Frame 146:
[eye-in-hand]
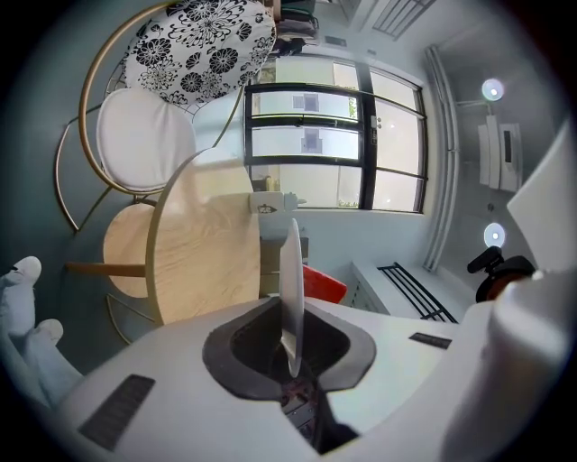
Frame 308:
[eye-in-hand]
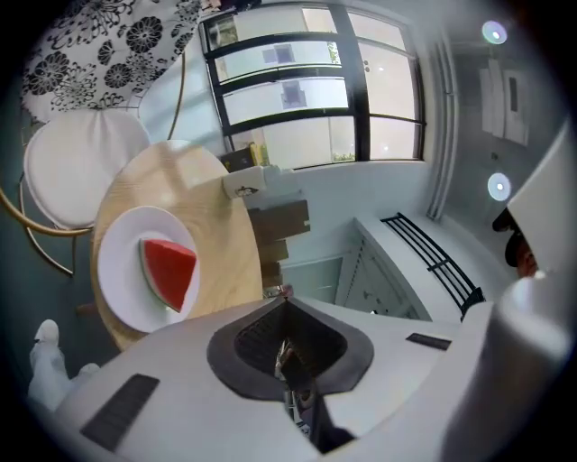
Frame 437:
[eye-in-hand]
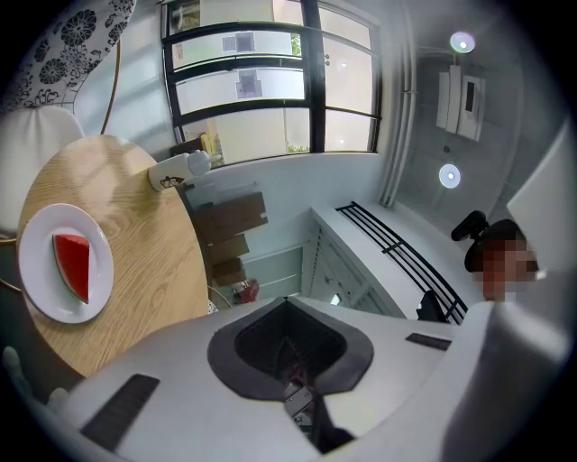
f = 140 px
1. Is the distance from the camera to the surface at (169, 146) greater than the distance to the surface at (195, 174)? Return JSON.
{"answer": true}
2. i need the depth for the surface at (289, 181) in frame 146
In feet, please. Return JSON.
{"answer_ft": 8.5}
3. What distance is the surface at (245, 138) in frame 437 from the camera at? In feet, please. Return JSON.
{"answer_ft": 6.7}
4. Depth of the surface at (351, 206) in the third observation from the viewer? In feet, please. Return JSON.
{"answer_ft": 10.4}
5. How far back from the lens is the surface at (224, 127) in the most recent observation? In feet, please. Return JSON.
{"answer_ft": 6.0}
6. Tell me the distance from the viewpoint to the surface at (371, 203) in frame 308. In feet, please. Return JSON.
{"answer_ft": 8.2}
